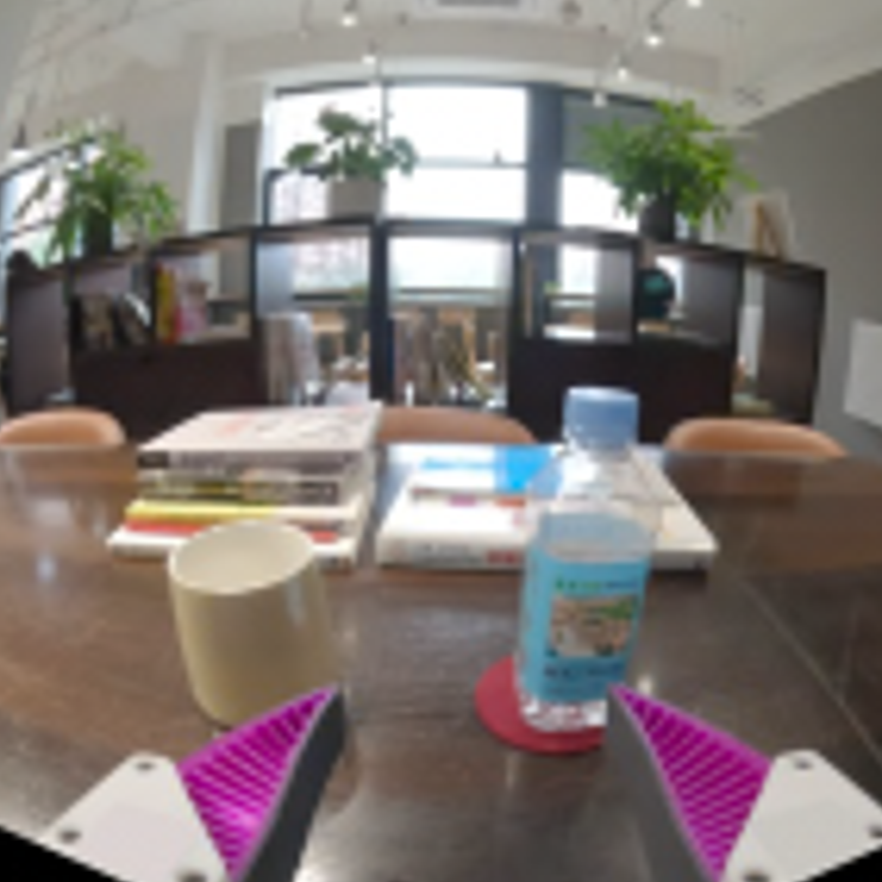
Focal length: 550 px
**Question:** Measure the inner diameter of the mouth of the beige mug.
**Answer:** ~76 millimeters

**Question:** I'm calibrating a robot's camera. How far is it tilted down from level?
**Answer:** ~15°

